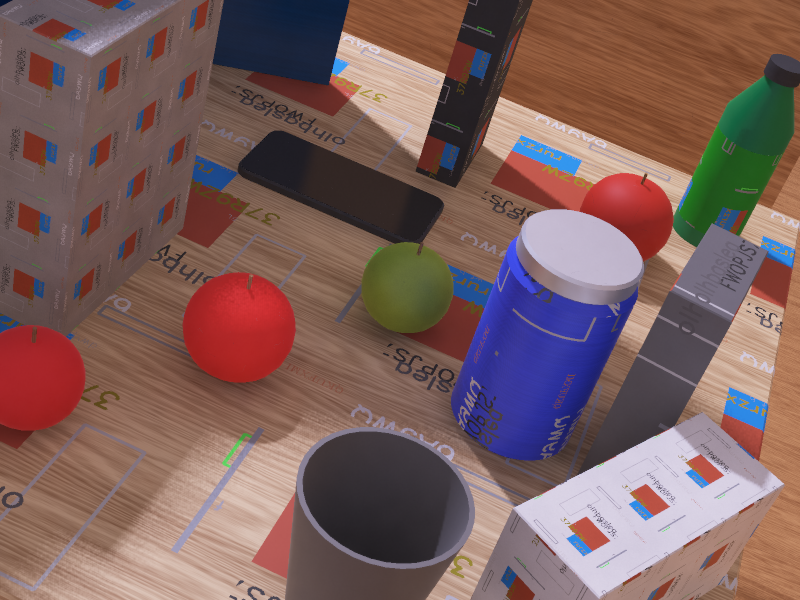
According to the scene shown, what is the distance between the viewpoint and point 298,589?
2.032ft

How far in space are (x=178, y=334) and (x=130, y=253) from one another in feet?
0.214

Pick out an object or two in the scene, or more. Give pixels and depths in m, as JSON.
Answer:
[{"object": "box", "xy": [636, 523], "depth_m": 0.646}, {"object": "bottle", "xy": [741, 154], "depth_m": 1.000}]

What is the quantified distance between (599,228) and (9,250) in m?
0.362

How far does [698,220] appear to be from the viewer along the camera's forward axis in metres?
1.046

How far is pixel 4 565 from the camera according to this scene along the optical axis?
0.639 metres

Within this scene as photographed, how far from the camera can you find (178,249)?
876mm

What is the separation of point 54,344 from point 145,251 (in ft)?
0.536

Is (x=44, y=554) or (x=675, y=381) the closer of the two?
(x=44, y=554)

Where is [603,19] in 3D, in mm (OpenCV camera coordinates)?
(238, -328, 1431)

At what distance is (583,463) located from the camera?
784 mm

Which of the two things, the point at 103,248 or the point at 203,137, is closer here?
the point at 103,248

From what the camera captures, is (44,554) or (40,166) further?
(40,166)

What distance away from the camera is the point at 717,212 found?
1034mm

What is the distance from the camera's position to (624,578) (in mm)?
614

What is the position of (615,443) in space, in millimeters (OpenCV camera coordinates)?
(135, 90, 765)

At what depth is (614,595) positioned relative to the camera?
0.614 meters

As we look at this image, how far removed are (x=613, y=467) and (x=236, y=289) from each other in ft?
0.830
